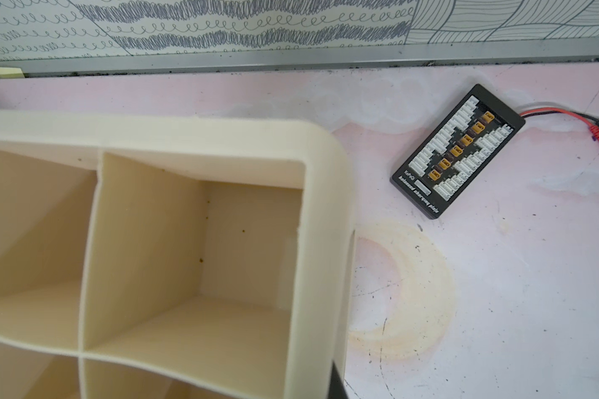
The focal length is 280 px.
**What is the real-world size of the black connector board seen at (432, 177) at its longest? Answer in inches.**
5.7

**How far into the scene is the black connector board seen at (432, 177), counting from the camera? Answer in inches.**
12.8

